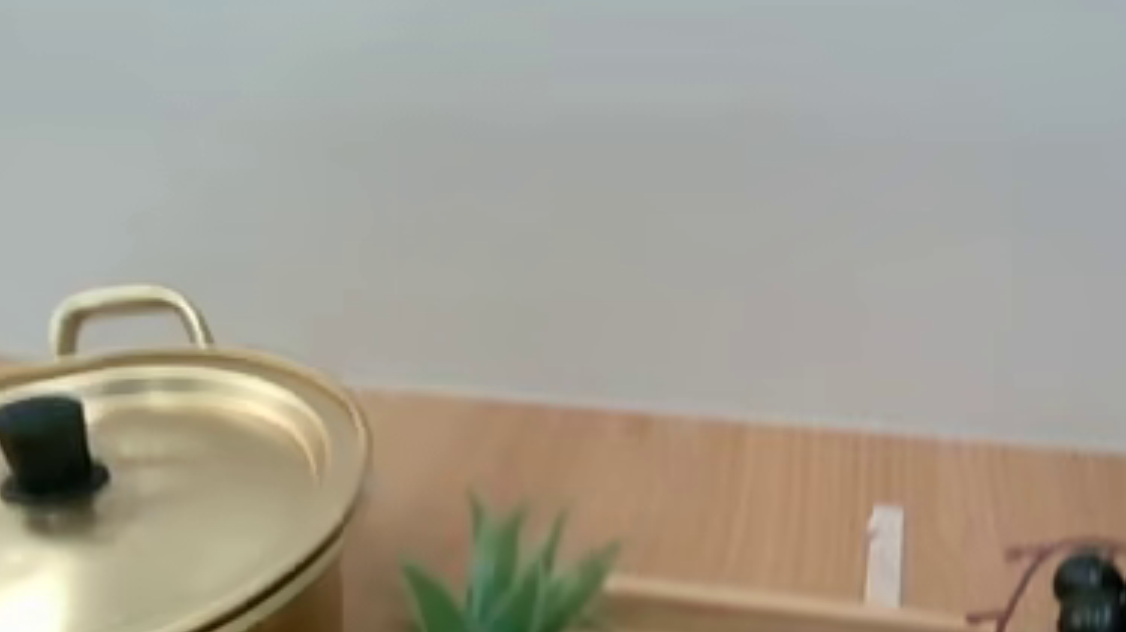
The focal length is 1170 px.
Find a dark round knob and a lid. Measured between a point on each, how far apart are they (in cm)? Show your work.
Dark round knob: at (43, 428), depth ≈ 31.1 cm
Lid: at (76, 513), depth ≈ 31.7 cm
Difference in the image plane ≈ 2.4 cm
Depth difference = 31.7 − 31.1 = 0.6 cm
Straight-line distance = √(difference in the image plane² + depth difference²) = √(2.4² + 0.6²) = 2.5 cm
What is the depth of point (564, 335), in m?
0.507
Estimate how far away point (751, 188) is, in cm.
45.8
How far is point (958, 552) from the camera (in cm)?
43.8
